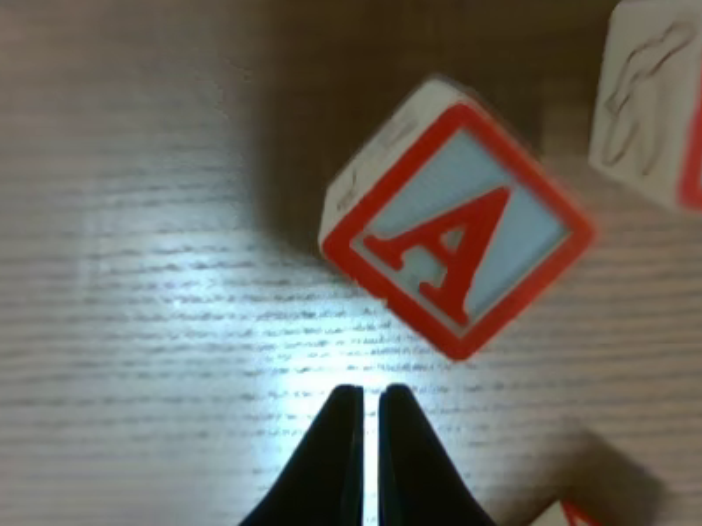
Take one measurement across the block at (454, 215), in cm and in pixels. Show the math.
Real size: about 3.0 cm
Opposite edges: (374, 296), (522, 148)
Size in pixels = sqrt((522 - 374)^2 + (296 - 148)^2) = 209 px
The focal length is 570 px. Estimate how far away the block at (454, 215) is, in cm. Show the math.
Depth = focal length * real size / size in pixels = 570 * 3.0 / 209 = 8.2 cm
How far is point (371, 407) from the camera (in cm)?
12.6
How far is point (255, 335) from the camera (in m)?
0.119
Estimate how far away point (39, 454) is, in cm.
12.7
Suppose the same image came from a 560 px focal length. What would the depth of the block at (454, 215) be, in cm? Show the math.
Depth = focal length * real size / size in pixels = 560 * 3.0 / 209 = 8.0 cm
